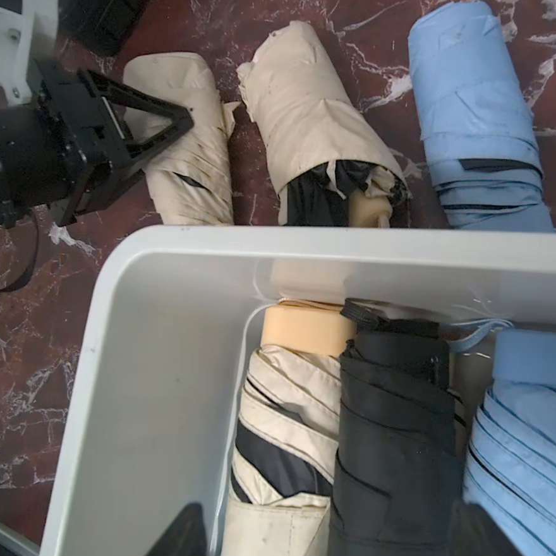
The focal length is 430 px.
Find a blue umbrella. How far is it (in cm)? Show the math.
Location: (476, 120)
Opposite edges: (422, 132), (530, 111)
Apparent size = sqrt((530 - 422)^2 + (132 - 111)^2) = 110 px
Physical size ≈ 6.4 cm
Depth = focal length * physical size / apparent size = 430 * 6.4 / 110 = 25.0 cm
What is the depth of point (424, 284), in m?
0.169
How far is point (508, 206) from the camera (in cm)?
24.9
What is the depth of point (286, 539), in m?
0.202
